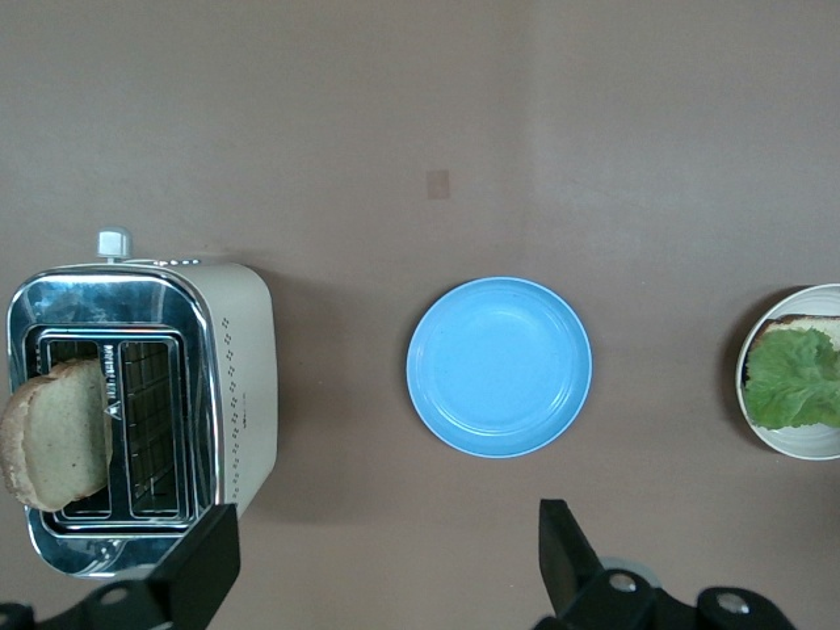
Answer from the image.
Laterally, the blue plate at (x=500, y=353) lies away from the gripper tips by 9.3 cm to the right.
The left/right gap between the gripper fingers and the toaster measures 17.0 cm to the left.
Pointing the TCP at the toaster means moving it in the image up.
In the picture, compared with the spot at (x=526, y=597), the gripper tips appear higher.
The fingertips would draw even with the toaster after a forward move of 21.1 cm.
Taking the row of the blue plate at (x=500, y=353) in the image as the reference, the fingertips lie below it.
